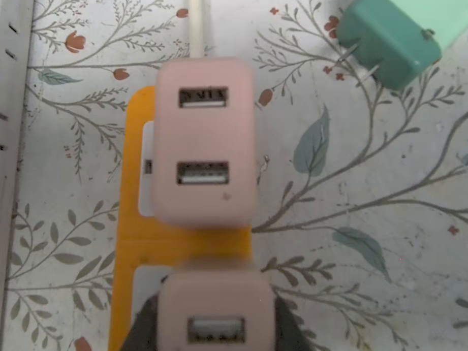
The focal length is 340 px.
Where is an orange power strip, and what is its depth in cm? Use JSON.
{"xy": [128, 246], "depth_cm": 11.5}
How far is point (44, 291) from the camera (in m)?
0.150
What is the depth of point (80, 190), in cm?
16.1
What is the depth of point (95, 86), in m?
0.174
